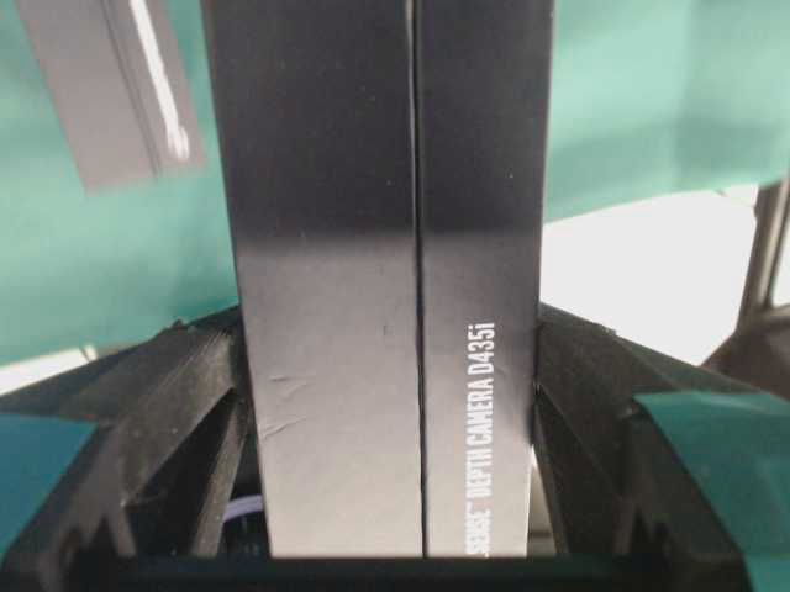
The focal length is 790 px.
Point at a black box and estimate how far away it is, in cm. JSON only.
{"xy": [484, 52], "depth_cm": 12.4}
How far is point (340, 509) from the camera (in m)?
0.153
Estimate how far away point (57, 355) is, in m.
0.483
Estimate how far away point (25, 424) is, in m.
0.100
